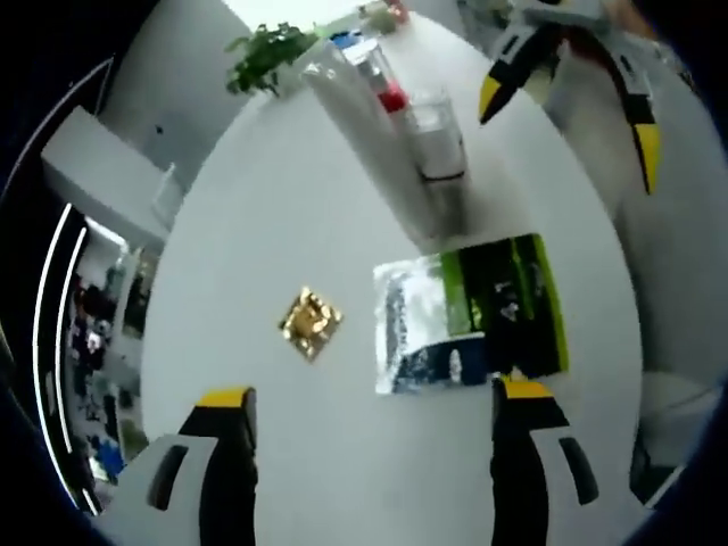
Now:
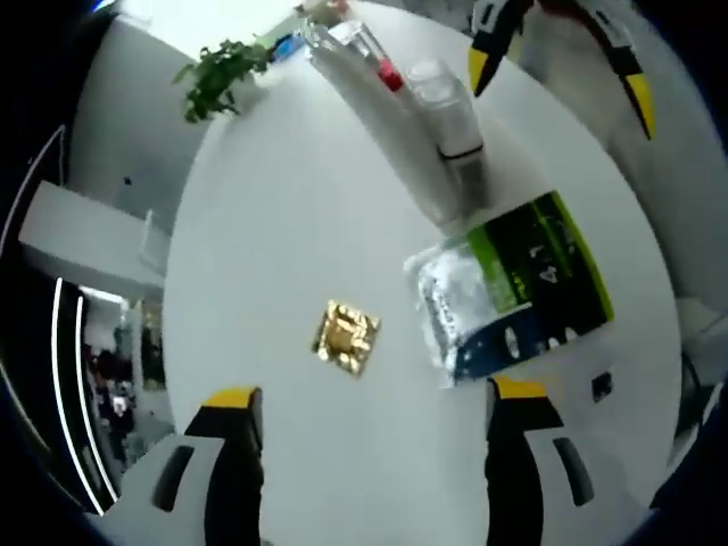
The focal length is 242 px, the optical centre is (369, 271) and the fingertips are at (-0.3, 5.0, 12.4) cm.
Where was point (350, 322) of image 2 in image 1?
[316, 310]
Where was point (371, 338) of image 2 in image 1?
[331, 329]
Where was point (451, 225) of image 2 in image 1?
[427, 244]
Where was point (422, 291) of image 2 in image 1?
[385, 298]
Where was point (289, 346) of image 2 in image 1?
[258, 323]
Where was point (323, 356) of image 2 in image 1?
[286, 335]
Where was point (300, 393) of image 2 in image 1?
[259, 366]
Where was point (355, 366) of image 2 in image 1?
[311, 351]
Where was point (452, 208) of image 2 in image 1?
[428, 228]
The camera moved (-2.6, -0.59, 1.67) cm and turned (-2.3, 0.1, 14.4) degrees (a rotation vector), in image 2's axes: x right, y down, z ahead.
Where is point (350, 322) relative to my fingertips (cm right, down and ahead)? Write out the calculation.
In image 1: (316, 310)
Lens distortion: small
With the camera's turn undone = (316, 310) rotated by (2.3, -0.1, -14.4) degrees = (326, 312)
Parallax in x = 326 - 350 = -24 px
Pixels from centre = 326 - 369 = -43 px
Depth = (focal length * move right - pixels from centre * move ahead) / parallax = (242 * (-2.6) - (-43) * 1.67) / (-24) = (-629.2 - (-71.81)) / (-24) = -557.39 / (-24) = 23.2 cm
Right of the camera = (x - centre x) * depth / focal length = (350 - 369) * 23.2 / 242 = -1.8 cm
Down from the camera = (y - centre y) * depth / focal length = (322 - 271) * 23.2 / 242 = 4.9 cm
From the fingertips = (right, down, depth) - fingertips = (-1.8, 4.9, 23.2) - (-0.3, 5.0, 12.4) = (-1.5, -0.1, 10.8) cm
Would the fingertips close on that exact spot? no
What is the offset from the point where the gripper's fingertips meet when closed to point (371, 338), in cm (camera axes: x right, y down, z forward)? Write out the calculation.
In image 1: (331, 329)
Lens distortion: small
With the camera's turn undone = (331, 329) rotated by (2.3, -0.1, -14.4) degrees = (345, 327)
Parallax in x = 345 - 371 = -26 px
Pixels from centre = 345 - 369 = -24 px
Depth = (focal length * move right - pixels from centre * move ahead) / parallax = (242 * (-2.6) - (-24) * 1.67) / (-26) = (-629.2 - (-40.08)) / (-26) = -589.12 / (-26) = 22.7 cm
Right of the camera = (x - centre x) * depth / focal length = (371 - 369) * 22.7 / 242 = 0.2 cm
Down from the camera = (y - centre y) * depth / focal length = (338 - 271) * 22.7 / 242 = 6.3 cm
From the fingertips = (right, down, depth) - fingertips = (0.2, 6.3, 22.7) - (-0.3, 5.0, 12.4) = (0.5, 1.3, 10.3) cm
Would the fingertips close on that exact spot? no
